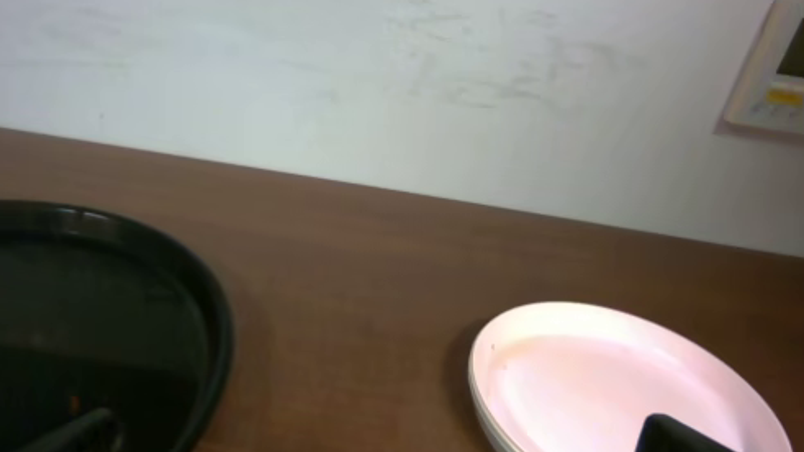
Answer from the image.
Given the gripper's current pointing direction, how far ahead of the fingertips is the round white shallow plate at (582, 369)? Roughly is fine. 0.24 m
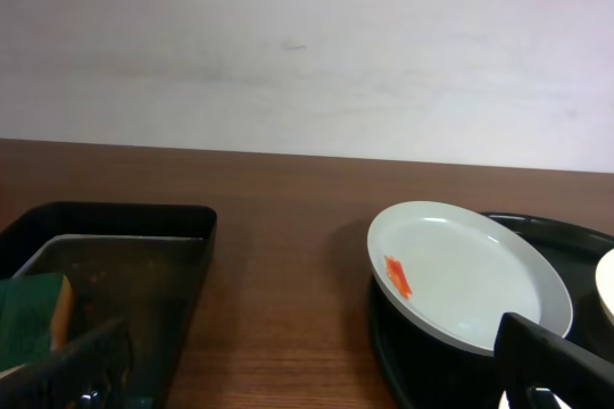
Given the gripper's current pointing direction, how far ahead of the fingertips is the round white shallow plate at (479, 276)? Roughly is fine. 0.22 m
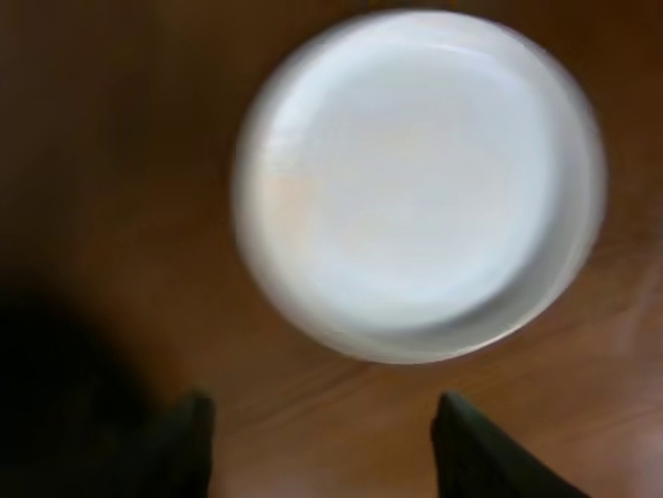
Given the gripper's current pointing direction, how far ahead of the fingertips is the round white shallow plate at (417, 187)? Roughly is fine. 0.18 m
